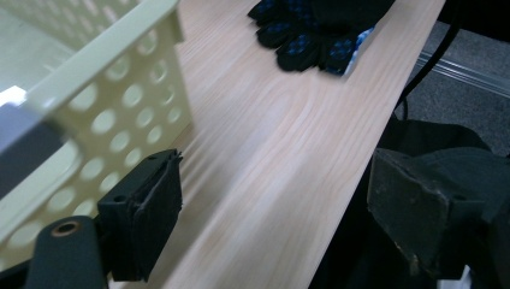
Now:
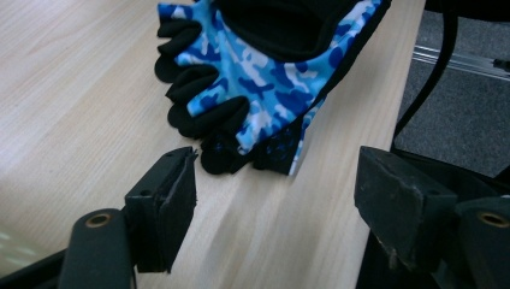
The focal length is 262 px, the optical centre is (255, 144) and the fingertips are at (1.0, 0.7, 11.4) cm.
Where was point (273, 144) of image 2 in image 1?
[335, 48]
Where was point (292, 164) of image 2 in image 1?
[348, 66]
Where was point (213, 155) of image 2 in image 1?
[287, 57]
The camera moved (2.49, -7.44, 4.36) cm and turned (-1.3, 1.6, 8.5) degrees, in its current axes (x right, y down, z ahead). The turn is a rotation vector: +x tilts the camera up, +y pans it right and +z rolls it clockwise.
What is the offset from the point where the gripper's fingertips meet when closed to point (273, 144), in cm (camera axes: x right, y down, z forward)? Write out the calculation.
Match in image 1: (335, 48)
Lens distortion: small
Without the rotation = (335, 48) rotated by (1.3, -1.6, -8.5) degrees = (312, 32)
Shift in y = 32 - 144 = -112 px
Pixels from centre = 32 - 144 = -112 px
Depth = (focal length × move down - pixels from centre × move ahead) / shift = (262 × (-7.44) - (-112) × 4.36) / (-112) = (-1949.28 - (-488.32)) / (-112) = -1460.96 / (-112) = 13.0 cm
Right of the camera = (x - centre x) × depth / focal length = (273 - 255) × 13.0 / 262 = 0.9 cm
Down from the camera = (y - centre y) × depth / focal length = (144 - 144) × 13.0 / 262 = 0.0 cm
From the fingertips = (right, down, depth) - fingertips = (0.9, 0.0, 13.0) - (1.0, 0.7, 11.4) = (-0.1, -0.7, 1.6) cm
Between the fingers? no
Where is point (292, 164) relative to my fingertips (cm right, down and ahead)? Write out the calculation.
Match in image 1: (348, 66)
Lens distortion: small
Without the rotation = (348, 66) rotated by (1.3, -1.6, -8.5) degrees = (328, 48)
Shift in y = 48 - 164 = -116 px
Pixels from centre = 48 - 144 = -96 px
Depth = (focal length × move down - pixels from centre × move ahead) / shift = (262 × (-7.44) - (-96) × 4.36) / (-116) = (-1949.28 - (-418.56)) / (-116) = -1530.72 / (-116) = 13.2 cm
Right of the camera = (x - centre x) × depth / focal length = (292 - 255) × 13.2 / 262 = 1.9 cm
Down from the camera = (y - centre y) × depth / focal length = (164 - 144) × 13.2 / 262 = 1.0 cm
From the fingertips = (right, down, depth) - fingertips = (1.9, 1.0, 13.2) - (1.0, 0.7, 11.4) = (0.9, 0.3, 1.8) cm
Between the fingers? no
